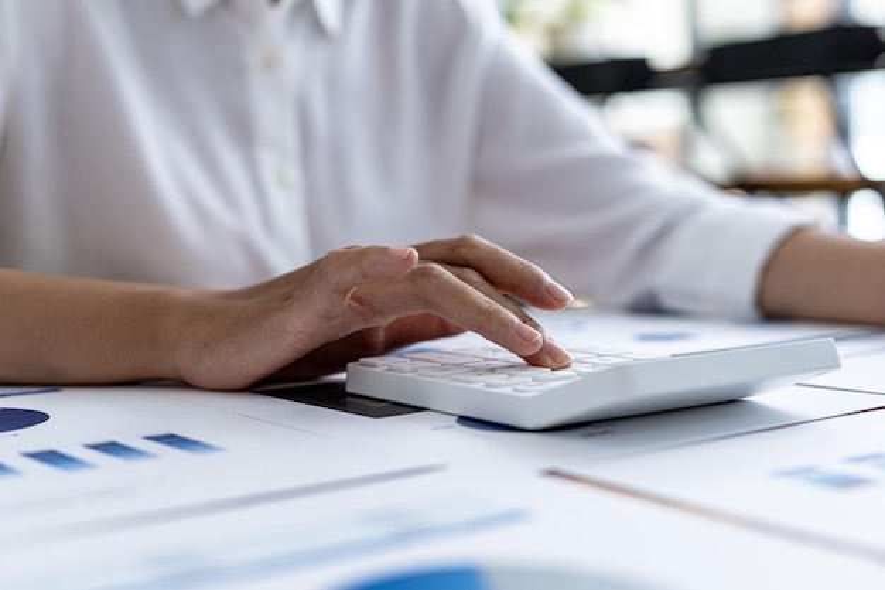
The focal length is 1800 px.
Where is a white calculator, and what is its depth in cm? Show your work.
Pixel: (584, 381)
Opposite edges: (347, 389), (839, 364)
Apparent size = sqrt((839 - 347)^2 + (389 - 364)^2) = 493 px
Actual size: about 18.5 cm
Depth = focal length * actual size / apparent size = 1800 * 18.5 / 493 = 67.5 cm
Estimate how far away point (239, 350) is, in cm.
76.1
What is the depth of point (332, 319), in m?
0.744
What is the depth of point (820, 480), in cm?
59.9
